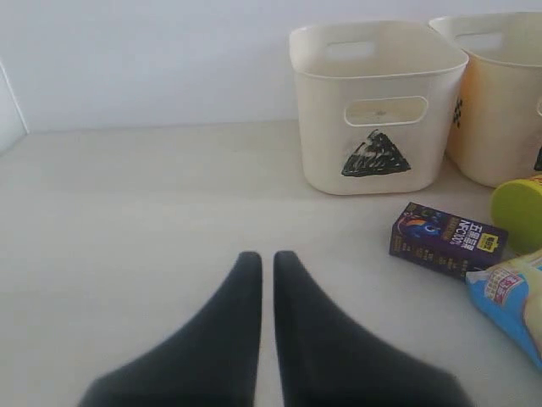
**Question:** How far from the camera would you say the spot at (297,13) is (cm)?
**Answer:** Approx. 60.9 cm.

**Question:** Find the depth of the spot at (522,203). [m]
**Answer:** Approx. 0.361 m.

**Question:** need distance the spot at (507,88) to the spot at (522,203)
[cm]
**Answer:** Approx. 12.4 cm.

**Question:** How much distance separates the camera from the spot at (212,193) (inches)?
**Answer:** Approx. 20.4 in.

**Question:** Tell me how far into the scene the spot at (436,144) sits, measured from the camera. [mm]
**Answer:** Approx. 452 mm.

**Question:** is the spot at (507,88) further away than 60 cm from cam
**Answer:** No.

